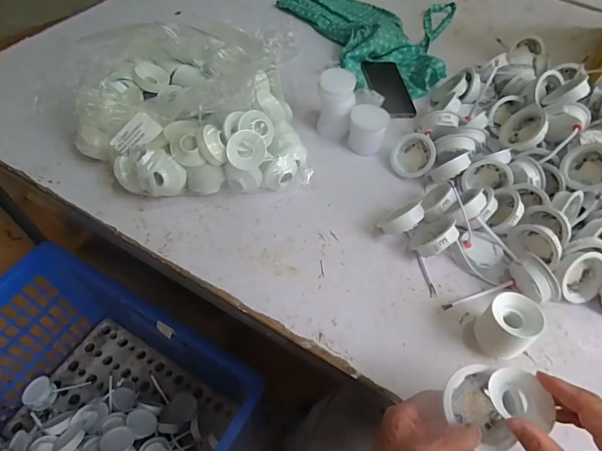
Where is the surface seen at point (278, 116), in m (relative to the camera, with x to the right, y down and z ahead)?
(-0.036, -0.175, 0.618)

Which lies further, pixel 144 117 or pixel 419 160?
pixel 419 160

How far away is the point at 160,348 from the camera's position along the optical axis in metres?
1.150

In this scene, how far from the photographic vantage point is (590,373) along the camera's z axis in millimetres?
467

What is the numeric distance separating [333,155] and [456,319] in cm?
33.5

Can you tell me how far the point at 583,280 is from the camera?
1.744 feet

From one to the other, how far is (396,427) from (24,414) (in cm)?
109.0

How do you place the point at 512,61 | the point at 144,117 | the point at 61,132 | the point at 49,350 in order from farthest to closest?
the point at 49,350 > the point at 512,61 > the point at 61,132 > the point at 144,117

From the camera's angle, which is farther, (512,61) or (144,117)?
(512,61)

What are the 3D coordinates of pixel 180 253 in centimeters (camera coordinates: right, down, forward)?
(-17.0, 4.0, 54.4)

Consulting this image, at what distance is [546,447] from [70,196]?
2.138 ft

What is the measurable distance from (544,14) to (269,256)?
1.039 m

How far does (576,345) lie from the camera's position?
490 mm

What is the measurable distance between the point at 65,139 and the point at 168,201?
0.675 feet

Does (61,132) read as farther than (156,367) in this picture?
No

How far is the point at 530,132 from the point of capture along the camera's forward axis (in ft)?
2.025

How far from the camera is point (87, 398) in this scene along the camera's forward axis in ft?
3.533

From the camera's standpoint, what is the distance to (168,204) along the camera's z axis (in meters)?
0.595

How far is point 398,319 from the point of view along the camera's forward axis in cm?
50.0

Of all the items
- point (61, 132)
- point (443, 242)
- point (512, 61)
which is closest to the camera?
point (443, 242)

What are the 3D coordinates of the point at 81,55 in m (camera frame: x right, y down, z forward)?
(-0.339, -0.263, 0.598)

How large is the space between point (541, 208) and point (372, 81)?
1.340 ft

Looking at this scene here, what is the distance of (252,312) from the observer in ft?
1.625
